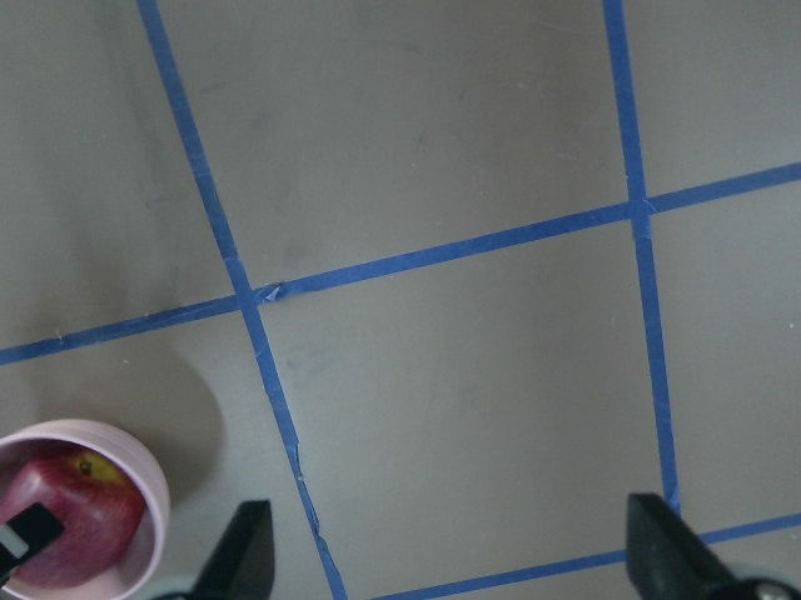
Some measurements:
How far left/right must the TCP travel to sit in line with the bowl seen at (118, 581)?

Left by 18.0 cm.

Moving forward 9.1 cm along where it's aimed, does the hand stay short of the bowl?

Yes.

Tell me whether the bowl is above or below the gripper axis in the wrist view, and how far.

Down by 12.5 cm.

